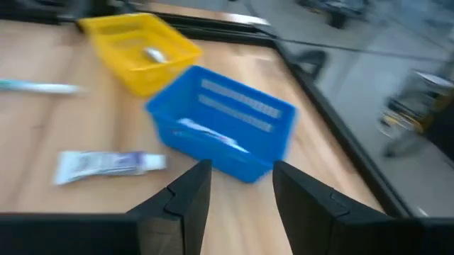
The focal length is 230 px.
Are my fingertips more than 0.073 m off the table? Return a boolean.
True.
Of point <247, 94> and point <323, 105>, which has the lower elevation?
Point <323, 105>.
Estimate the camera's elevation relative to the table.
0.224 m.
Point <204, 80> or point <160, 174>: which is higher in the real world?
Point <204, 80>.
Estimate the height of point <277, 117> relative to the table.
0.033 m.
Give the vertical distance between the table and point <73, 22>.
0.015 m.
